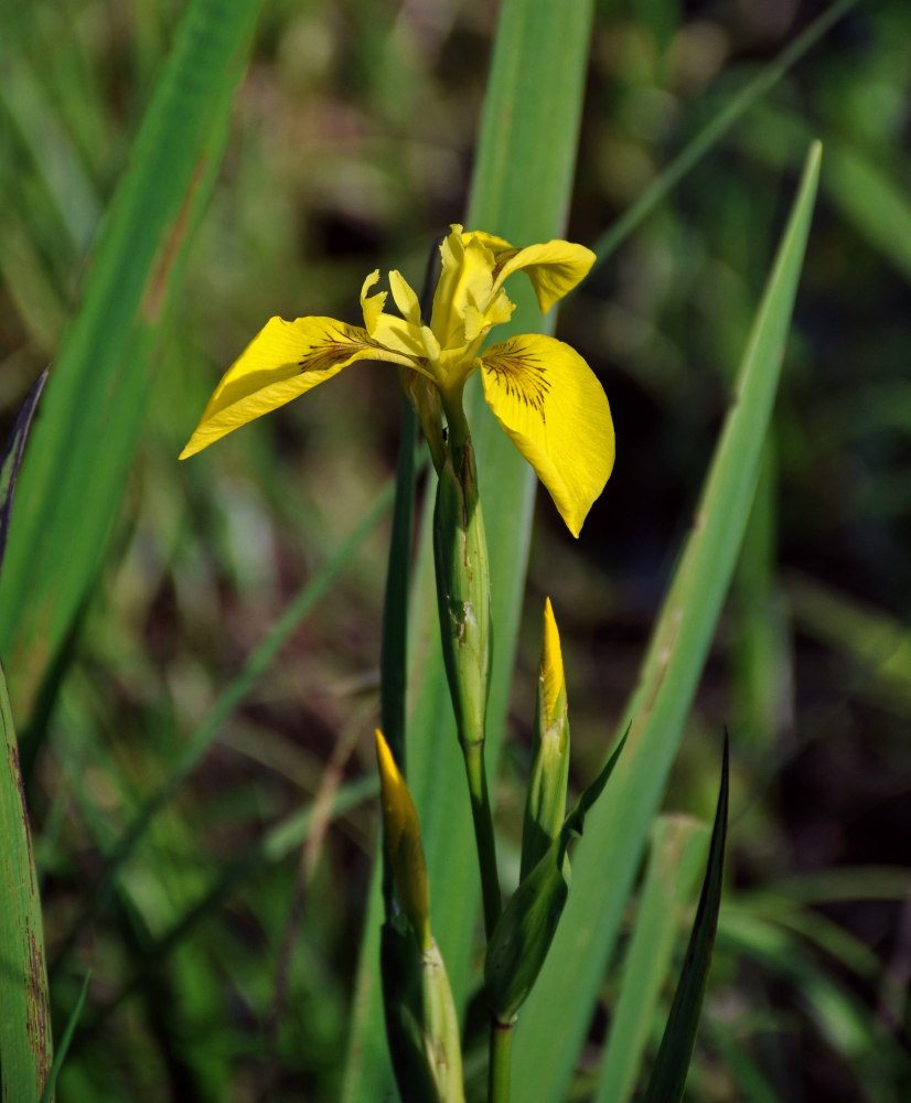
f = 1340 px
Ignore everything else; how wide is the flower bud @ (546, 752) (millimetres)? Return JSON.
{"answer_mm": 7}
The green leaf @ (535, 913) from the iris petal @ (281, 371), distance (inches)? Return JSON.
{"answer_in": 4.8}
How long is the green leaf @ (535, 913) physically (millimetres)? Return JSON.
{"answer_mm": 62}
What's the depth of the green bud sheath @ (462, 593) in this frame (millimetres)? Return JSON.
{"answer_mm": 281}
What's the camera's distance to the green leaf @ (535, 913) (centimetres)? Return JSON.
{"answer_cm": 27.2}
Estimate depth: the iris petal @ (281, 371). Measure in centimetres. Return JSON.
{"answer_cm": 27.4}
